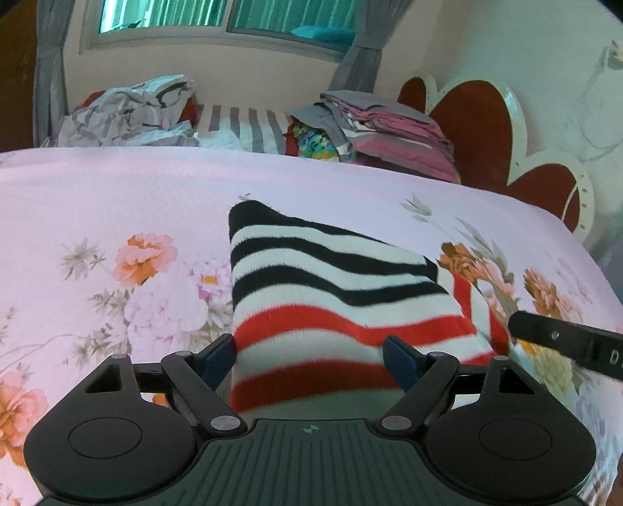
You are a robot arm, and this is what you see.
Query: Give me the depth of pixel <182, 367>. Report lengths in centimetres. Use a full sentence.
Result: The estimated depth of pixel <182, 367> from the camera is 8.6 centimetres.
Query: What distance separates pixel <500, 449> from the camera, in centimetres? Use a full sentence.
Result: The camera sees pixel <500, 449> at a depth of 4.5 centimetres.
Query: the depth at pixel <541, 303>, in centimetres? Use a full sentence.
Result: Looking through the camera, pixel <541, 303> is about 31.6 centimetres away.
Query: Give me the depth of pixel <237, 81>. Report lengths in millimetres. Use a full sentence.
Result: From the viewpoint of this photo, pixel <237, 81> is 1275 millimetres away.
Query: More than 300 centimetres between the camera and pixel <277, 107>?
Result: nope
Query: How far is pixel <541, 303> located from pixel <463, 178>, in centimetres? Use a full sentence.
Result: distance from pixel <541, 303> to pixel <463, 178> is roughly 95.8 centimetres
